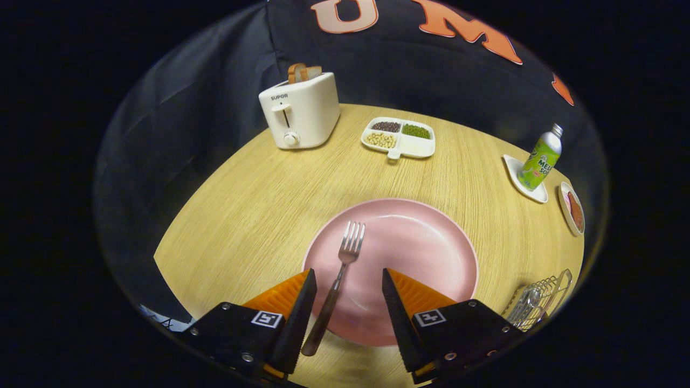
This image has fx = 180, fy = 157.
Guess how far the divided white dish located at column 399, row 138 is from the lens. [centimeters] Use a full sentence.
Relative to the camera, the divided white dish located at column 399, row 138 sits at a depth of 35.6 centimeters.
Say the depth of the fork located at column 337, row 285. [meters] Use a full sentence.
In this image, the depth of the fork located at column 337, row 285 is roughly 0.161 meters.
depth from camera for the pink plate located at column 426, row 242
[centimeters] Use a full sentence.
The pink plate located at column 426, row 242 is at a depth of 20.9 centimeters.
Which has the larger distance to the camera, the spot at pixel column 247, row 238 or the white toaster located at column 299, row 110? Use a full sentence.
Of the spot at pixel column 247, row 238 and the white toaster located at column 299, row 110, the more remote from the camera is the white toaster located at column 299, row 110.
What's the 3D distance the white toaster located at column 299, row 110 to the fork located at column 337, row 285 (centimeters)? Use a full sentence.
Taking depth into account, the white toaster located at column 299, row 110 and the fork located at column 337, row 285 are 32.2 centimeters apart.
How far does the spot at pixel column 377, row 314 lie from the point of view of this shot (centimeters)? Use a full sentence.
Measured from the camera, the spot at pixel column 377, row 314 is 15.7 centimeters away.
